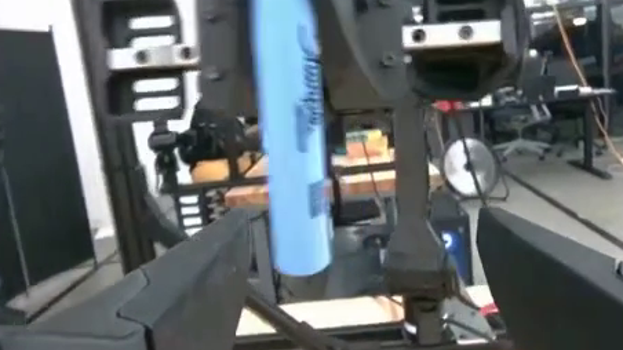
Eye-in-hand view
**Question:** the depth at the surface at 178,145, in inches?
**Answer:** 72.9 in.

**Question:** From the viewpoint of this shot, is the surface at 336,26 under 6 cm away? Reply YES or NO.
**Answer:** NO.

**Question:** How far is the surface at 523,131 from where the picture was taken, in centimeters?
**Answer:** 463.4 cm.

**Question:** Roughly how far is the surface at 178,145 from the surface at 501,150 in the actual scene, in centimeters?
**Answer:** 385.2 cm.

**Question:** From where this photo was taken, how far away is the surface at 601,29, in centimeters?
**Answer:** 439.9 cm.

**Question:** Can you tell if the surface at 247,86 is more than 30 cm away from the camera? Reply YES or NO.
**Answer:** NO.

